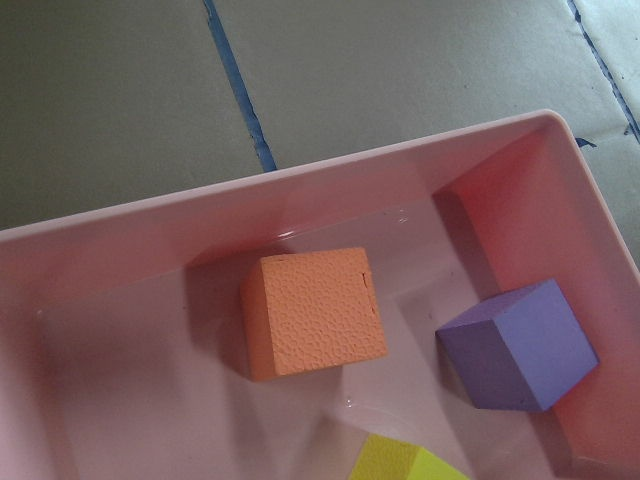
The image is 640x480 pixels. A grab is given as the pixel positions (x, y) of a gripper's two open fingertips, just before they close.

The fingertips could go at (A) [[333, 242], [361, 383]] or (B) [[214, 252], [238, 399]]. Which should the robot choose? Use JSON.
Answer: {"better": "A", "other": "slips"}

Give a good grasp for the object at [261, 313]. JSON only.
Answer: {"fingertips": [[324, 244], [344, 385]]}

